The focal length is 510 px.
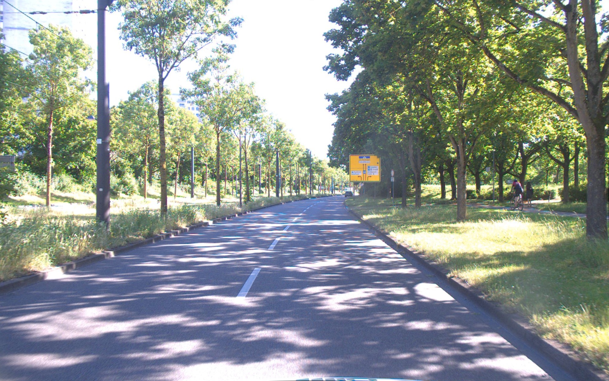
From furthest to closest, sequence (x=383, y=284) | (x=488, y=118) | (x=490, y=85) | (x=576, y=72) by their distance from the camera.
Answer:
(x=490, y=85)
(x=488, y=118)
(x=576, y=72)
(x=383, y=284)

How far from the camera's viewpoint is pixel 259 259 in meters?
10.9

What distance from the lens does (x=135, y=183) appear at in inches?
2784

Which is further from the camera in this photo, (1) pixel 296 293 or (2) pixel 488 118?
(2) pixel 488 118

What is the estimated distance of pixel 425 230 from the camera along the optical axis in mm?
16155

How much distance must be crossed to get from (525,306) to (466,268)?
2.79 metres

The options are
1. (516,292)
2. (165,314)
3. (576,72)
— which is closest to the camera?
(165,314)

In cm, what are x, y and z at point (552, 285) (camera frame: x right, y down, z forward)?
(337, 130, 710)

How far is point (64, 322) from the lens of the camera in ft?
19.1

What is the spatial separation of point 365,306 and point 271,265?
12.3 feet

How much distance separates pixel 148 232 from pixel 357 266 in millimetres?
6629

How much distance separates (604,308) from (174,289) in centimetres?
572

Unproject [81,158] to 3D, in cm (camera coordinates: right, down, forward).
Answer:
(-2441, -294, 5497)

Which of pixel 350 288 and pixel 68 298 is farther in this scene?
pixel 350 288

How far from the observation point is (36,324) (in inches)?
227

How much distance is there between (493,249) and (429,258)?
2.00 m

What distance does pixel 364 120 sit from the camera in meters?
30.9

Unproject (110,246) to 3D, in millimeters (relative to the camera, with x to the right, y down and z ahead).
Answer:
(-4443, 1264, 11424)

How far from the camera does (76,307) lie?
6555 millimetres

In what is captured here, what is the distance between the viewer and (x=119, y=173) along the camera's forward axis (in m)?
67.9

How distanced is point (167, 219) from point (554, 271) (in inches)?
477

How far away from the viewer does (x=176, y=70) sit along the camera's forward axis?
17084 mm

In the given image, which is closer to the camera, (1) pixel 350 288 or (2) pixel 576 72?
(1) pixel 350 288
